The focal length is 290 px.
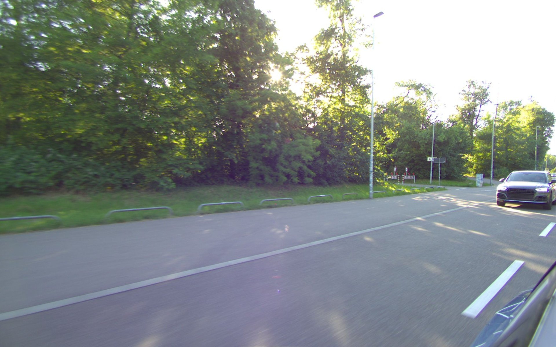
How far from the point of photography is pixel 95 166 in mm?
12262

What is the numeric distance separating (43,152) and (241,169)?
989cm

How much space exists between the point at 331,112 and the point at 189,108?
43.4 ft

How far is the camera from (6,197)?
1022 centimetres

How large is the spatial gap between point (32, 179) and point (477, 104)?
85.4m

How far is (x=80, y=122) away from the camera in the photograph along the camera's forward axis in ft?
37.6

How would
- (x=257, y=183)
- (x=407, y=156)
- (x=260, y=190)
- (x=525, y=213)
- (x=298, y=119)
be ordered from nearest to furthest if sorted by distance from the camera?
(x=525, y=213), (x=260, y=190), (x=257, y=183), (x=298, y=119), (x=407, y=156)

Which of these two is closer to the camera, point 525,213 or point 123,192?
point 525,213

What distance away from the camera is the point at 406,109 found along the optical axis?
133ft

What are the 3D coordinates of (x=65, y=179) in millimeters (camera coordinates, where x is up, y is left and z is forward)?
(-347, 8473, 11641)

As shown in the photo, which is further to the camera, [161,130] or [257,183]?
[257,183]

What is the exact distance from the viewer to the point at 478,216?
9.57 meters

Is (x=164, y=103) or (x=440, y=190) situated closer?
(x=164, y=103)

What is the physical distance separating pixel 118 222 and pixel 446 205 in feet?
41.9

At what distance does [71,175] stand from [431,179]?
37.4 metres

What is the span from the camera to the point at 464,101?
231 feet

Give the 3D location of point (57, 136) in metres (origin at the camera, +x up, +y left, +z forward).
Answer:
(1.37, 9.23, 12.24)

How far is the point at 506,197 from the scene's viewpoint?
42.9 feet

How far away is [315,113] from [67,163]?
15364 mm

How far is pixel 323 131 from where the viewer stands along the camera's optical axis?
75.1ft

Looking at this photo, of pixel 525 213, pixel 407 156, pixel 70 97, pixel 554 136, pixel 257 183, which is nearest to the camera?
pixel 525 213

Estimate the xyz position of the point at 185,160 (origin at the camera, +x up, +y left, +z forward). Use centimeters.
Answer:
(45, 431, 1401)

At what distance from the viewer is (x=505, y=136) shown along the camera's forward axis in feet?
165
